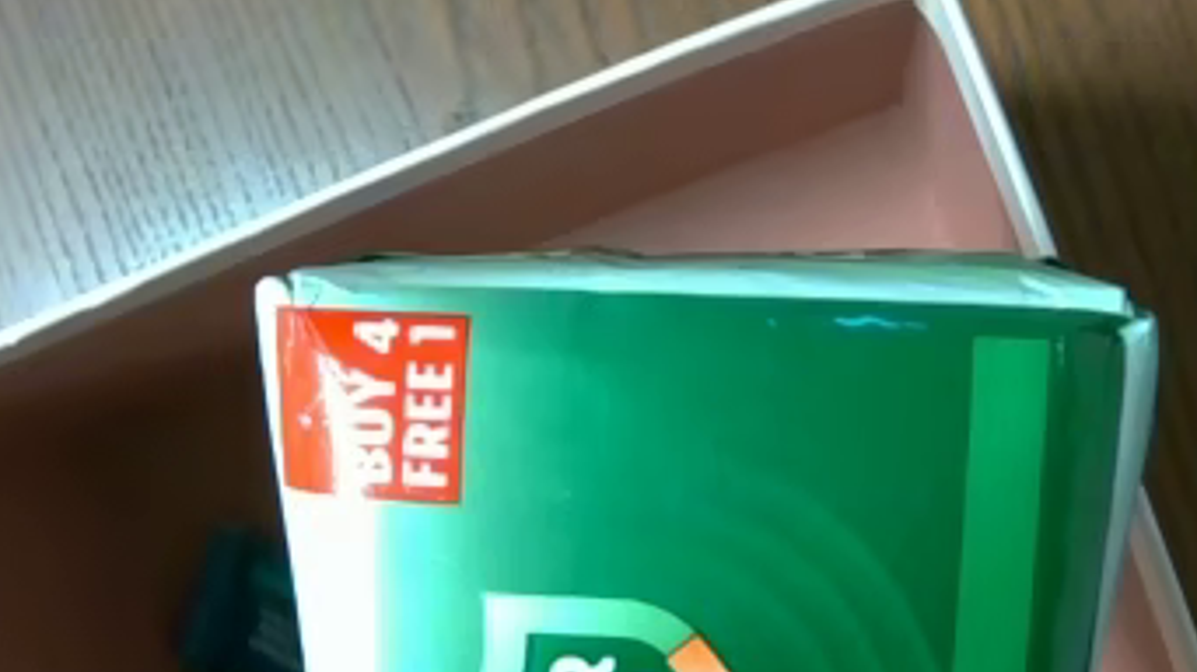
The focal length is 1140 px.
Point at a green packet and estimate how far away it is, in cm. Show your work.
Location: (705, 498)
Endpoints: (309, 665), (1090, 665)
Size in pixels = 1090 - 309 = 781 px
True size ≈ 4.6 cm
Distance = focal length * true size / size in pixels = 1140 * 4.6 / 781 = 6.7 cm
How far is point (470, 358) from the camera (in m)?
0.064
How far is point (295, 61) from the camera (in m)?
0.240
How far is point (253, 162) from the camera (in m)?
0.244
